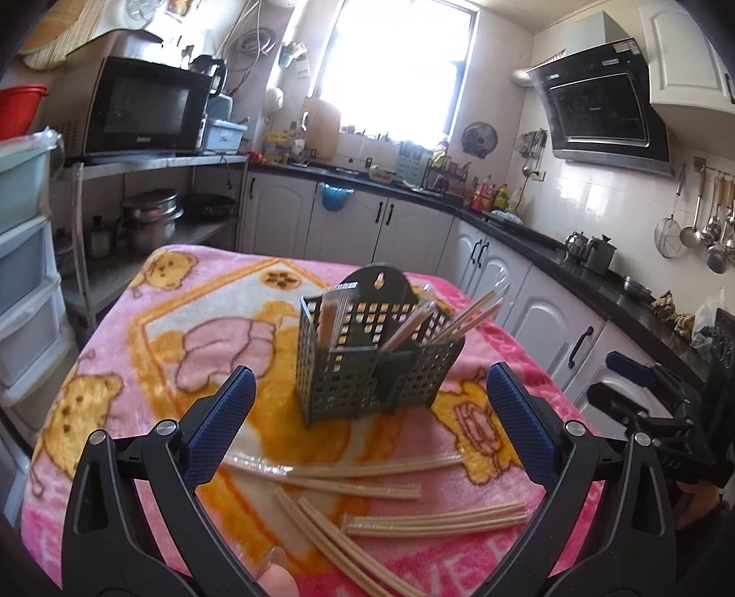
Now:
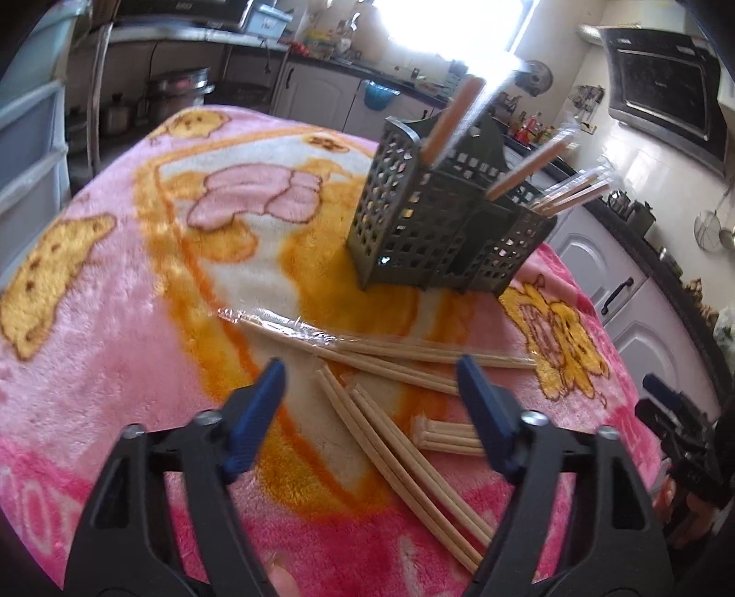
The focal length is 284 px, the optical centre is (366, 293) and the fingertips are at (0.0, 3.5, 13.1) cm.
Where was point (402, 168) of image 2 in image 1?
[310, 348]
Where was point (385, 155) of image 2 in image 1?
[303, 334]
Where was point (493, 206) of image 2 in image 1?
[392, 355]
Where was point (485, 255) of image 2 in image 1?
[402, 384]
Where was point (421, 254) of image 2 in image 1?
[345, 398]
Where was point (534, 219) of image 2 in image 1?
[439, 348]
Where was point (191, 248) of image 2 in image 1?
[182, 407]
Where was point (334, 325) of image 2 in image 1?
[285, 458]
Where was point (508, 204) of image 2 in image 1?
[409, 346]
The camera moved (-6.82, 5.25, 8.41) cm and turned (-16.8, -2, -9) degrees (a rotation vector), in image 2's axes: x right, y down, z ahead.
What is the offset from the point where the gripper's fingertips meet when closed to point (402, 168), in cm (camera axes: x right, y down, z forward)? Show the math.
Match in image 1: (310, 348)
Lens distortion: too large to triangulate
Depth ~ 18.0 cm
Right of the camera ~ 2.4 cm
Down from the camera ~ -8.5 cm
Offset = (right, down, depth) - fingertips = (2.4, -8.5, 18.0) - (0.0, 3.5, 13.1) = (2.4, -12.0, 4.9) cm
Is that point where the fingertips would close? no
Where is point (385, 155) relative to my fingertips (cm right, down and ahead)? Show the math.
Match in image 1: (303, 334)
Lens distortion: too large to triangulate
Depth ~ 20.0 cm
Right of the camera ~ 1.4 cm
Down from the camera ~ -10.5 cm
Offset = (right, down, depth) - fingertips = (1.4, -10.5, 20.0) - (0.0, 3.5, 13.1) = (1.4, -14.0, 6.9) cm
Is that point where the fingertips would close? no
